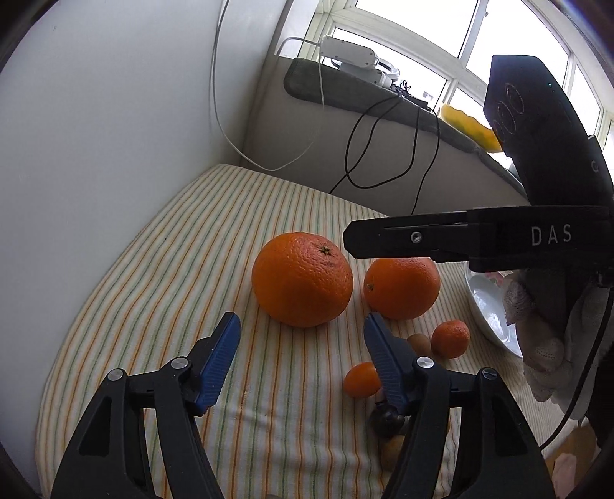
<question>What's the camera's distance to pixel <418, 305>?</question>
<answer>Estimated at 0.182 meters.</answer>
<question>Looking at this photo, what's the depth of pixel <368, 130>?</question>
<answer>Pixel <368, 130> sits about 0.386 meters away.</answer>
<question>Could you work out the distance between pixel <418, 305> and pixel <185, 417>?</question>
<answer>Approximately 0.188 meters.</answer>
<question>does pixel <415, 143> sit closer to the lens than pixel <207, 379> does</question>
<answer>No</answer>
<question>does the camera sit more than 0.2 meters from pixel <350, 133></question>
<answer>Yes</answer>
<question>Pixel <185, 417> — depth?</question>
<answer>Maybe 0.049 meters.</answer>
<question>In this picture, how far from the camera is pixel <165, 159>?</question>
<answer>That's 0.188 meters.</answer>
